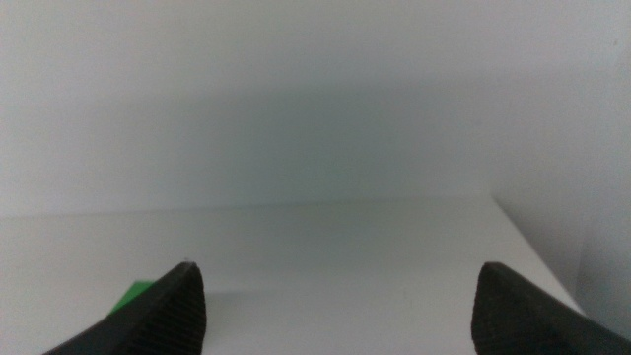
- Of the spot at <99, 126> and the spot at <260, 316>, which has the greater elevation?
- the spot at <99, 126>
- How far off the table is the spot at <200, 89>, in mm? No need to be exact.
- 165mm
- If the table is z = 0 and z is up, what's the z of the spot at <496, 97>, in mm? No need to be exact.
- 143mm
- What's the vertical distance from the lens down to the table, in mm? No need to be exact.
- 292mm
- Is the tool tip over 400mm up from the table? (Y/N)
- N
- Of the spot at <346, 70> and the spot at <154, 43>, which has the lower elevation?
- the spot at <346, 70>
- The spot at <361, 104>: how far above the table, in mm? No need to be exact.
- 138mm
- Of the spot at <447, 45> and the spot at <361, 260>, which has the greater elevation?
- the spot at <447, 45>
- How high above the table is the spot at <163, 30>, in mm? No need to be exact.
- 241mm
